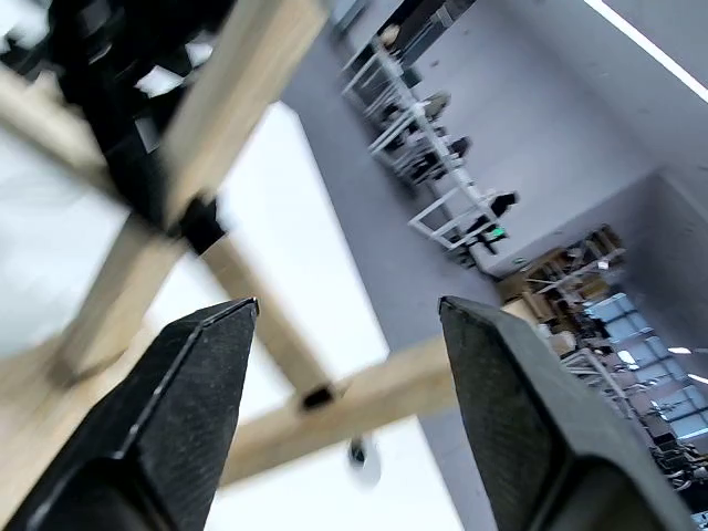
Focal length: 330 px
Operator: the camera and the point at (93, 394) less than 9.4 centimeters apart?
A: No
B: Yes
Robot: A: No
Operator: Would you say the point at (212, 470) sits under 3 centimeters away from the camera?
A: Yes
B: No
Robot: B: No
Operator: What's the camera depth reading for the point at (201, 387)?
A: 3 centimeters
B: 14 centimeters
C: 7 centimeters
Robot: C: 7 centimeters
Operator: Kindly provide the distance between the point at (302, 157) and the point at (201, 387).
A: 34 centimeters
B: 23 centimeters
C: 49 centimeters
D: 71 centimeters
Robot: D: 71 centimeters
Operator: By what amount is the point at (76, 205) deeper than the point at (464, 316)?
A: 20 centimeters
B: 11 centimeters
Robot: A: 20 centimeters
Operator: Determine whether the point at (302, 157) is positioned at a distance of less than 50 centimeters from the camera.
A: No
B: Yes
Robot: A: No
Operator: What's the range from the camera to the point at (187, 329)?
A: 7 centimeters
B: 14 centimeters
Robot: A: 7 centimeters
